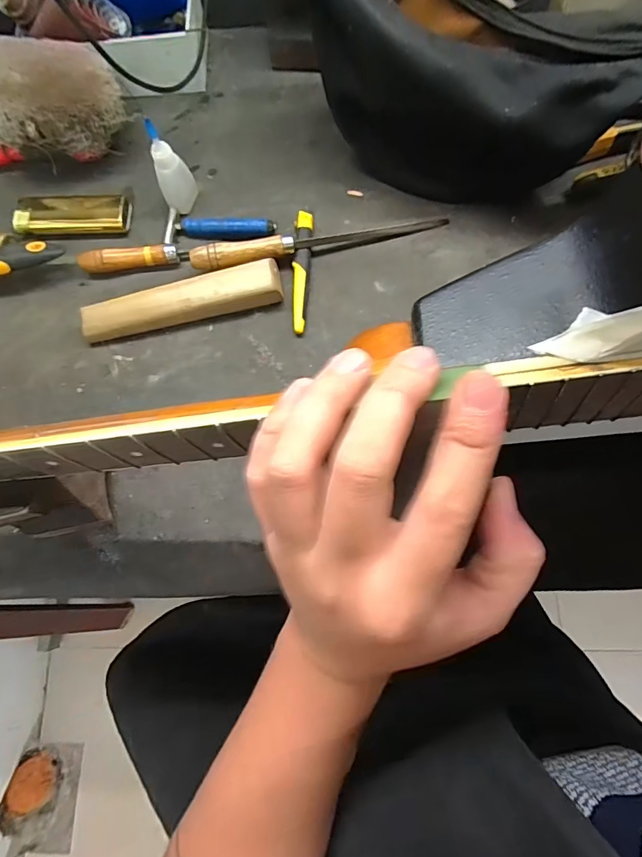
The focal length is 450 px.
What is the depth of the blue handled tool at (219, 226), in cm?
42.1
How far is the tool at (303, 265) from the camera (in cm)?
40.5
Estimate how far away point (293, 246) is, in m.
0.395
